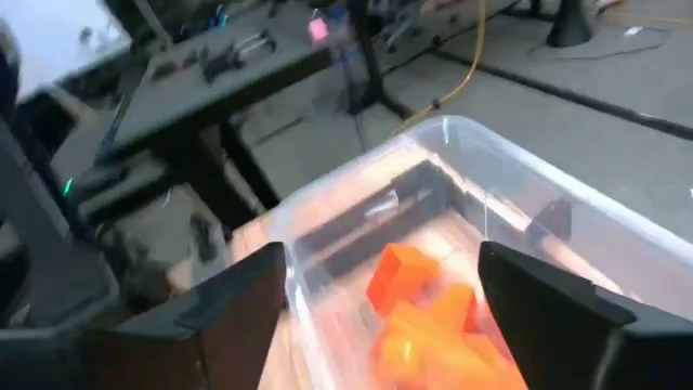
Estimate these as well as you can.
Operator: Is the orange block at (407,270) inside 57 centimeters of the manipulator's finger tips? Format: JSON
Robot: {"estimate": true}
